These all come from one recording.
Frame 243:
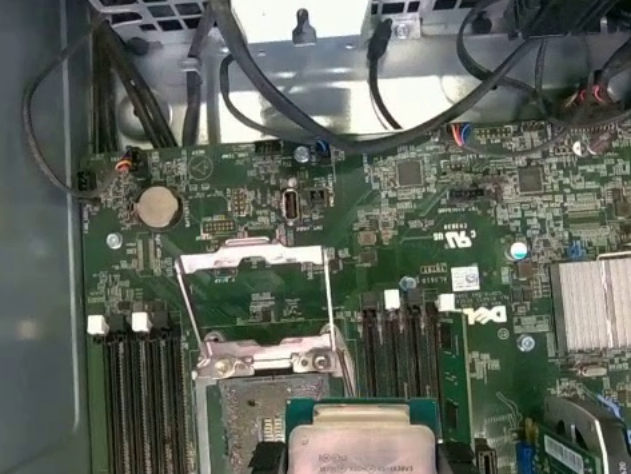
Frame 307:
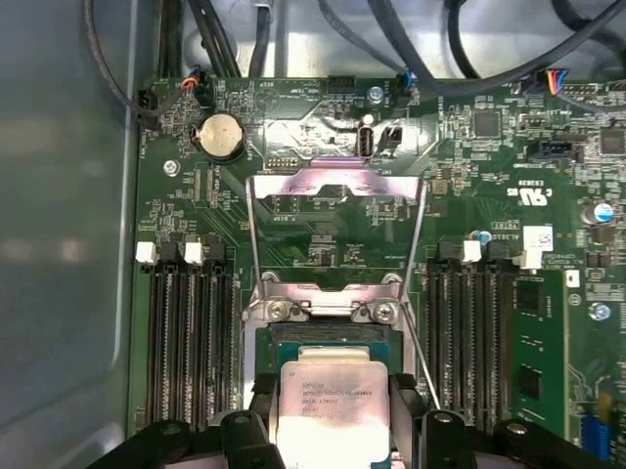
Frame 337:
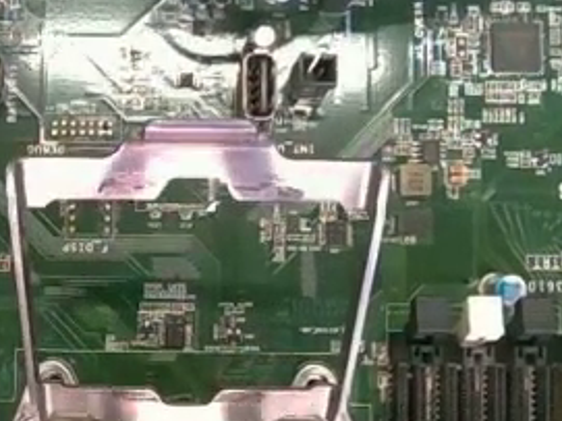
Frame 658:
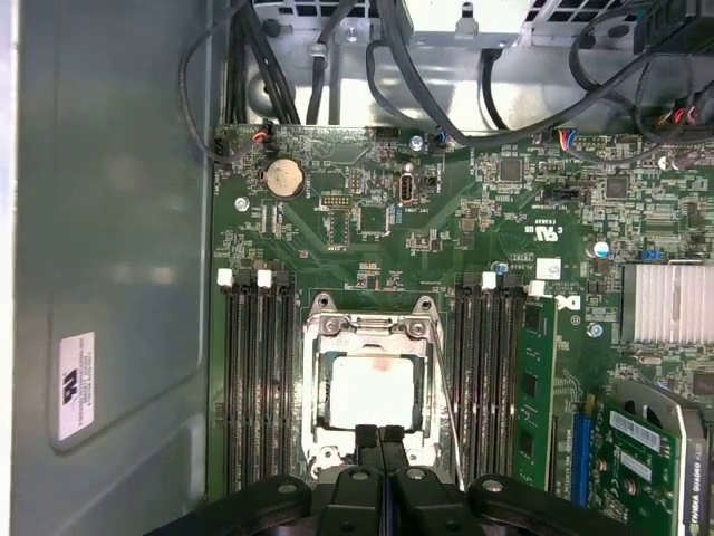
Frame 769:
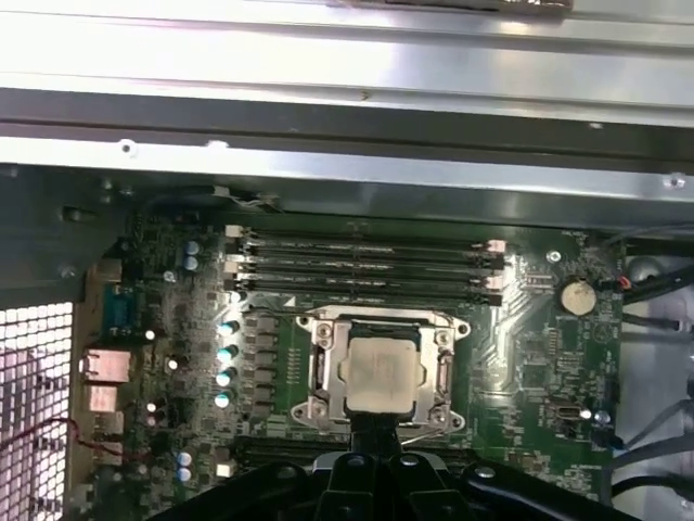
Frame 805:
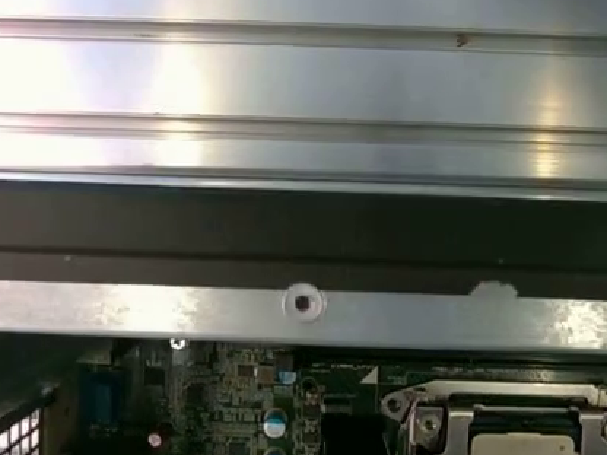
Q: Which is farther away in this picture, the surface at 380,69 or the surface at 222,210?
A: the surface at 380,69
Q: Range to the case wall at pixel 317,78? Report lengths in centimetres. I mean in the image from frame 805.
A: 24.5 cm
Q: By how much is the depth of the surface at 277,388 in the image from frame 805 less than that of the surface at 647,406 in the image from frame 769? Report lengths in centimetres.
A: 4.9 cm
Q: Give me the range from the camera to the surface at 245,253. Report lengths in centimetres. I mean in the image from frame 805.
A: 6.9 cm
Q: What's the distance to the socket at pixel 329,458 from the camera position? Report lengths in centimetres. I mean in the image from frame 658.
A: 23.4 cm
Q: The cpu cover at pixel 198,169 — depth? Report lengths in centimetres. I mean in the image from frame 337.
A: 13.0 cm
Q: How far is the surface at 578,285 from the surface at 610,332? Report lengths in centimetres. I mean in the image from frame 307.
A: 2.5 cm
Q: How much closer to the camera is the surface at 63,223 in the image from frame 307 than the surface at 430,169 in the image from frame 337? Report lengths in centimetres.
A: 5.2 cm
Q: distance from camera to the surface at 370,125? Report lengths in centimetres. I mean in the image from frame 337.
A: 18.6 cm
